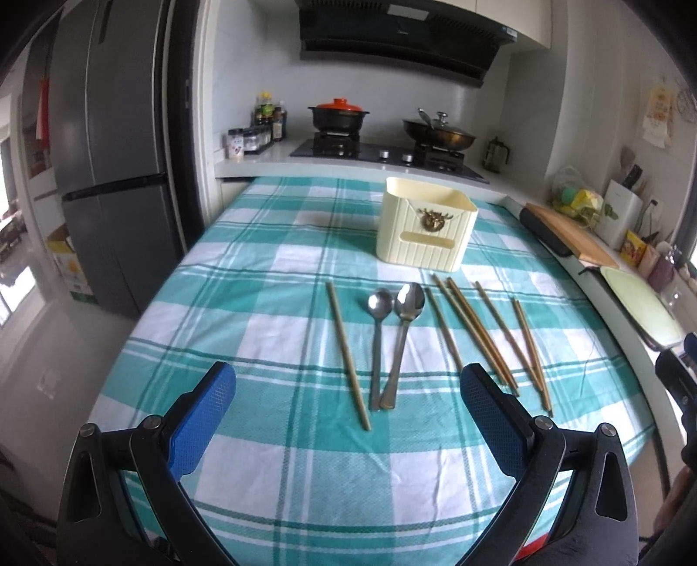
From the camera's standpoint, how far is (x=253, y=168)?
782 millimetres

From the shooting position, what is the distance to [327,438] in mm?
230

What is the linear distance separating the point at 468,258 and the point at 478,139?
42.53 inches

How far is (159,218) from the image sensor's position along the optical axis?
0.81 m

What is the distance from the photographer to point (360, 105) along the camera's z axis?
110.6cm

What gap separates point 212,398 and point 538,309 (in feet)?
1.71

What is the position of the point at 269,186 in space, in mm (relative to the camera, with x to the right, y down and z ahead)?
(-228, -305, 743)

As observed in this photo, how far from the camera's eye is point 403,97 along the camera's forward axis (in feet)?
3.51

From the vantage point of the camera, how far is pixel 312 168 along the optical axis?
0.78 m

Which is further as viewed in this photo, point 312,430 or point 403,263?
point 403,263

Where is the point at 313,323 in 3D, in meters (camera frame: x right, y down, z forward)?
(-0.042, 0.046, 0.348)

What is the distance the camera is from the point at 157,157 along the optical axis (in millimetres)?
668

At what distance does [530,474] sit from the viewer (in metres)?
0.04

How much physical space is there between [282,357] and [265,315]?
0.07 meters

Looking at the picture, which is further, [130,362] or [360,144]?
[360,144]

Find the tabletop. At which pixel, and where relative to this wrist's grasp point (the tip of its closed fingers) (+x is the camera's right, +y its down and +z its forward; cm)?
(270, 479), offset (-6.7, 13.7, 6.0)

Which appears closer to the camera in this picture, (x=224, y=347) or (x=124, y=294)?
(x=224, y=347)

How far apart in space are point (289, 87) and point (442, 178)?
0.90m
